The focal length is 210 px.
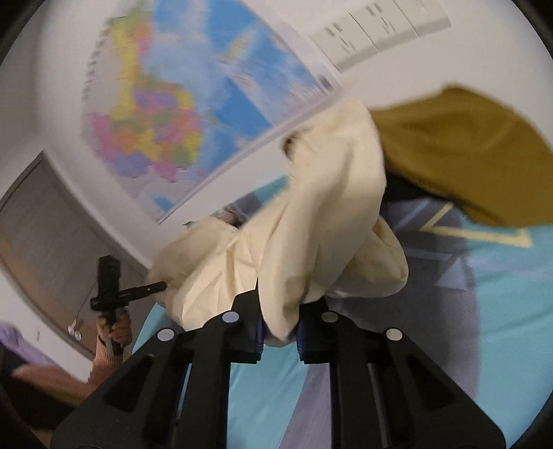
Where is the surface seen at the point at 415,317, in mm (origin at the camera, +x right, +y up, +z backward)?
(136, -92, -163)

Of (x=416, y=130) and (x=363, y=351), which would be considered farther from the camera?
(x=416, y=130)

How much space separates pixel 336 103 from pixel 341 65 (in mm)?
77

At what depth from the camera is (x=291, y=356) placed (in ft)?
0.70

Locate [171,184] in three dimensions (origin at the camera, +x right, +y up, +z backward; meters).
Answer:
(-0.359, 0.134, -0.661)

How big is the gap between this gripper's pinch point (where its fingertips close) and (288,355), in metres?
0.15

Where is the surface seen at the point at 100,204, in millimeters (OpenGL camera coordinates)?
(-1174, 129, -1062)

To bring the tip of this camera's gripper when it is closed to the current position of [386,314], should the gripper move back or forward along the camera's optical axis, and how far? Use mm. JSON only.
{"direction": "forward", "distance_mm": 55}

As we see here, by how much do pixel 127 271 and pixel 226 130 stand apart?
1441mm

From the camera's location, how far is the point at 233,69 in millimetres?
336

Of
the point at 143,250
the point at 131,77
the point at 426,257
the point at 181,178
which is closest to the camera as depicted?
the point at 426,257

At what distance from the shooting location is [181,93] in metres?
0.40

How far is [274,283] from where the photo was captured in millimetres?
84

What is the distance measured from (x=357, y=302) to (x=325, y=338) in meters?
0.17

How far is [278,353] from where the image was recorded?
0.753 feet

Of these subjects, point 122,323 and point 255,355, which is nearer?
point 255,355

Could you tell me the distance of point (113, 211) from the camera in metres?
1.05

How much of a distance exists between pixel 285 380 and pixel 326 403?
0.196 ft

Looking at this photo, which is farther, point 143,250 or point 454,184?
point 143,250

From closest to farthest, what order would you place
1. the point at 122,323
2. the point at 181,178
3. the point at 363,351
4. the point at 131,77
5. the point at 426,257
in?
the point at 363,351 → the point at 426,257 → the point at 122,323 → the point at 131,77 → the point at 181,178

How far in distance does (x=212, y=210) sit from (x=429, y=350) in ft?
2.22

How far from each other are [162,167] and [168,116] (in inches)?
7.95

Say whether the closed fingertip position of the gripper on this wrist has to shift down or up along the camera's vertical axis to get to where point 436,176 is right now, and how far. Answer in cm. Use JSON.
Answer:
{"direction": "up", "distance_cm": 8.5}

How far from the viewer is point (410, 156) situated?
0.647ft

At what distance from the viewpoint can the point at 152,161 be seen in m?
0.60

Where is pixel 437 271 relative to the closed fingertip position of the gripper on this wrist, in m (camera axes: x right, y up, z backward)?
(0.167, -0.014, -0.046)

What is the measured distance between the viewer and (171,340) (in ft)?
0.20
